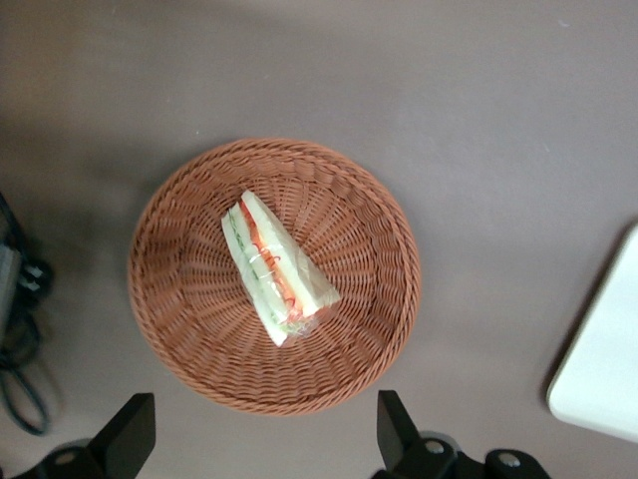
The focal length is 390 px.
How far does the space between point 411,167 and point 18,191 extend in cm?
42.7

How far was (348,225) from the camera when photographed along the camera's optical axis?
414mm

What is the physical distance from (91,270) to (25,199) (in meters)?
0.102

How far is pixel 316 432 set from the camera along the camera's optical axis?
49.2 centimetres

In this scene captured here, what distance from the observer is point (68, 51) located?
0.387 m

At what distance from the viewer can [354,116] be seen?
0.404m

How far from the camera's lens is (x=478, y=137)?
0.410 m

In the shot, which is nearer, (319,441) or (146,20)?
(146,20)

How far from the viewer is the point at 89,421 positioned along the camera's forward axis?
0.485 metres

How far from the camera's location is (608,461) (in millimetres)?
505

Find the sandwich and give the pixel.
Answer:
(274,267)

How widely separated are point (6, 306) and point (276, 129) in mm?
326

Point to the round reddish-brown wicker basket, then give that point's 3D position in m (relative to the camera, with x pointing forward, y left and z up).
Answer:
(369, 250), at (0.424, -0.052, -0.007)

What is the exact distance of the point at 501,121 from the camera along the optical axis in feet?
1.333

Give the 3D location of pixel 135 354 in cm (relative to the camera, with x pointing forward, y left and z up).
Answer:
(46.4, 22.5, -13.3)

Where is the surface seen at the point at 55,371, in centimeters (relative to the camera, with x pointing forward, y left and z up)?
(46.8, 32.5, -15.5)

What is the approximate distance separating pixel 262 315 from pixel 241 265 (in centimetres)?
5.4

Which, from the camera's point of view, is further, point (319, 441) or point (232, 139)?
point (319, 441)

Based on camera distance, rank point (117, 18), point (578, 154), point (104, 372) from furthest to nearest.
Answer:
point (104, 372) → point (578, 154) → point (117, 18)

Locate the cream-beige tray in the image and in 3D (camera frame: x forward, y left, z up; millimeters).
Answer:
[608, 370], at (471, -352, -155)
